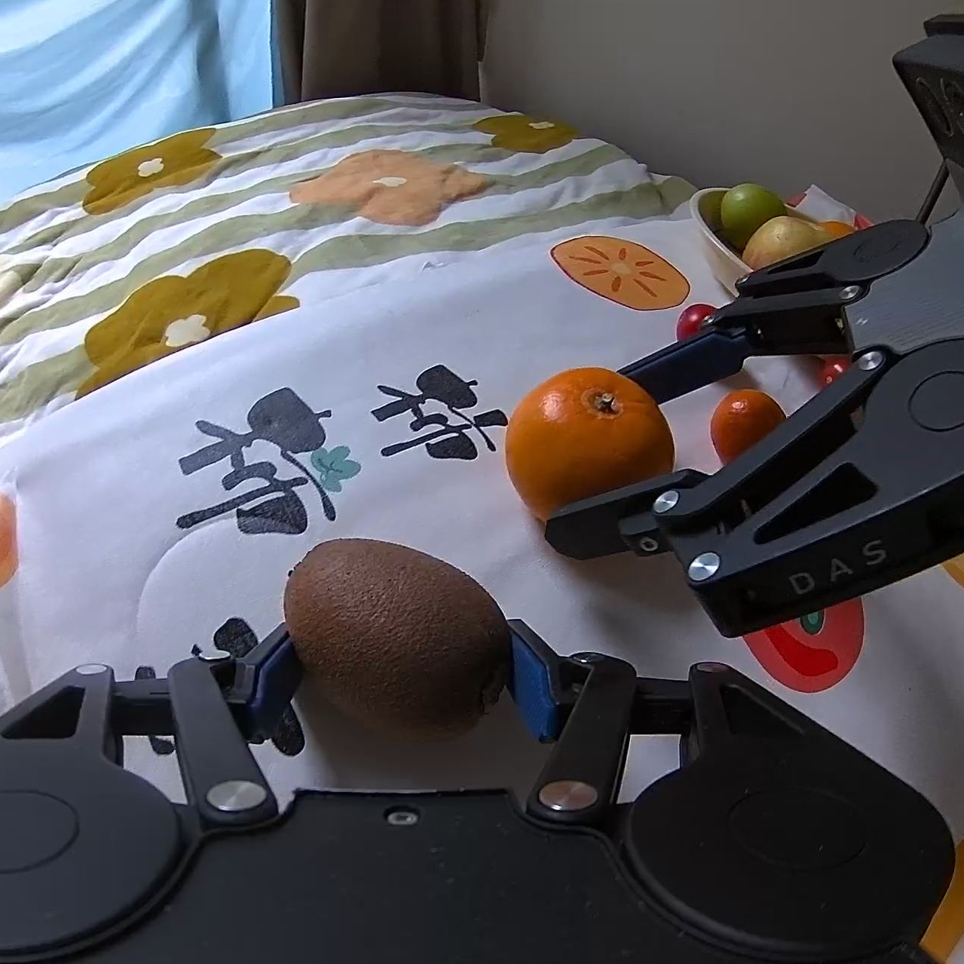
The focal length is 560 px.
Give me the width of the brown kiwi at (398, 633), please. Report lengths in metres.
The real-world width of the brown kiwi at (398, 633) is close to 0.058 metres.
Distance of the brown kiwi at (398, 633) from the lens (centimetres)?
The distance between the lens and the brown kiwi at (398, 633) is 12.4 centimetres.
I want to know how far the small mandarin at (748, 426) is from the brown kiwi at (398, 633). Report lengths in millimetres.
The brown kiwi at (398, 633) lies at a distance from the small mandarin at (748, 426) of about 162 millimetres.
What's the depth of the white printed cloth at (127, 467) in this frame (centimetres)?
The estimated depth of the white printed cloth at (127, 467) from the camera is 20.6 centimetres.
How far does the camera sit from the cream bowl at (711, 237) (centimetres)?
From where the picture was taken, the cream bowl at (711, 237) is about 26.3 centimetres away.
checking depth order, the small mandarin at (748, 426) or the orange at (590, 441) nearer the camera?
Between the small mandarin at (748, 426) and the orange at (590, 441), the one that comes first in depth is the orange.
